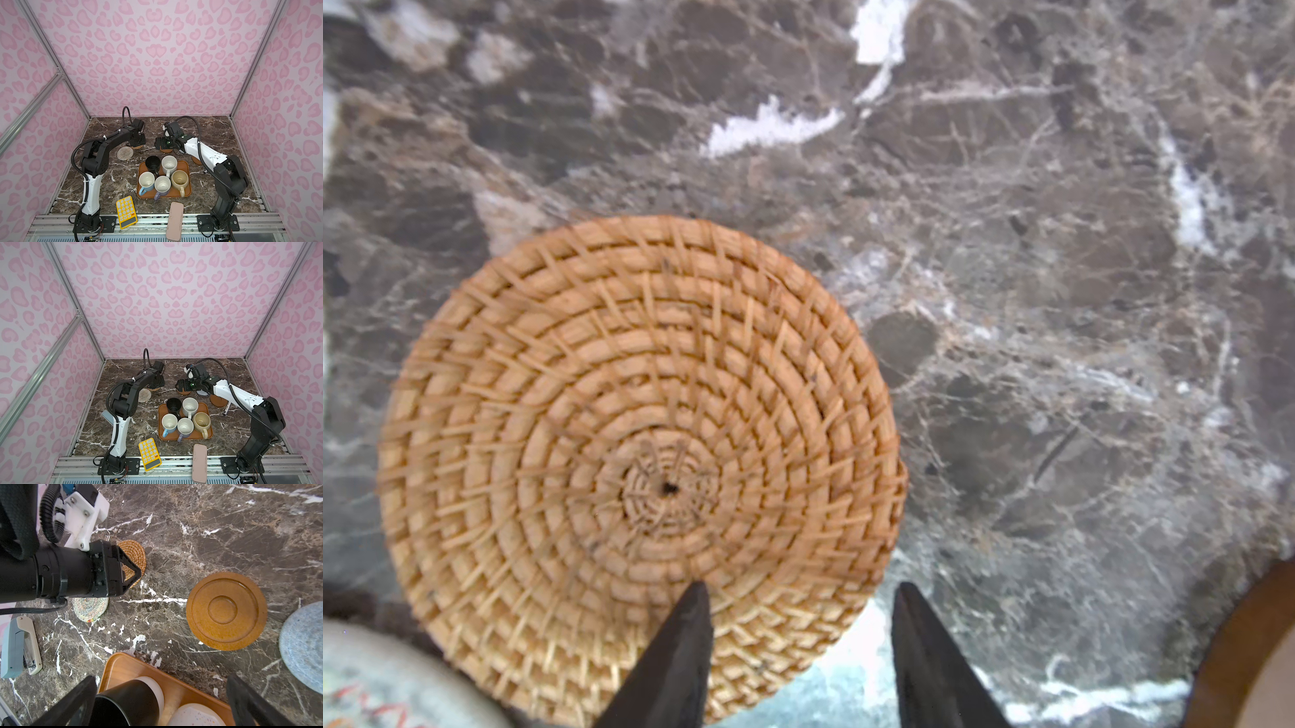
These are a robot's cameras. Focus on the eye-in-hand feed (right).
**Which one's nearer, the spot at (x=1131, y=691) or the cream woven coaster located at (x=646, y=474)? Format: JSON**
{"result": "cream woven coaster located at (x=646, y=474)"}

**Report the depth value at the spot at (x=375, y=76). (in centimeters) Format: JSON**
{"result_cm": 7.6}

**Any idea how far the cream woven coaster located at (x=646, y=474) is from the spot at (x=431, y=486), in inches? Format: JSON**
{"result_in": 1.5}

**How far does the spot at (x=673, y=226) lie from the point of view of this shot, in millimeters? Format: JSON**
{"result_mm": 84}

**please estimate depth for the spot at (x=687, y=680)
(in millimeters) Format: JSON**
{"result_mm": 69}

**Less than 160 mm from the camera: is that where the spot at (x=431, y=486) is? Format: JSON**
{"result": true}

